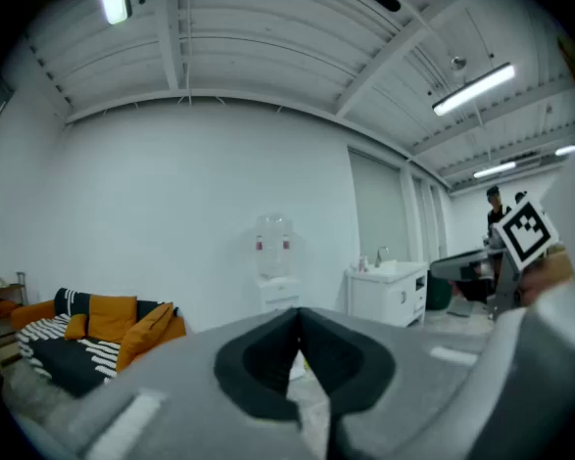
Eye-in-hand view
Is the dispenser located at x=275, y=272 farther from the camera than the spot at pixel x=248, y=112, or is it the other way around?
The spot at pixel x=248, y=112
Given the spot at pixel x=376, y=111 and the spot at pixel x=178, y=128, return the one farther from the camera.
The spot at pixel x=376, y=111
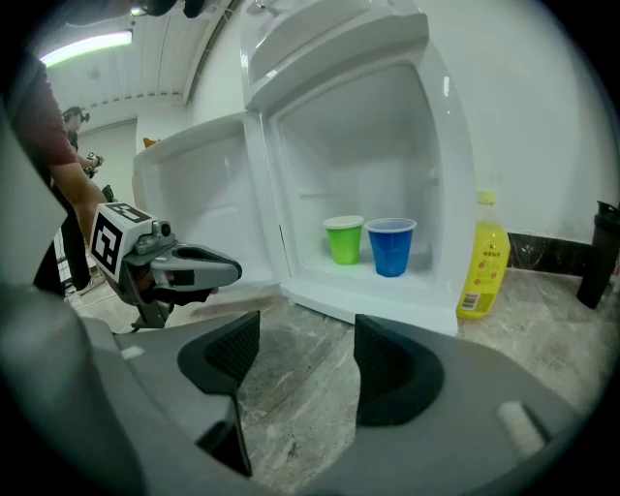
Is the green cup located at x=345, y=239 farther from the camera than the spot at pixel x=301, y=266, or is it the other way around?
The spot at pixel x=301, y=266
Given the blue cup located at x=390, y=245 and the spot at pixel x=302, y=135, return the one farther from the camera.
The spot at pixel x=302, y=135
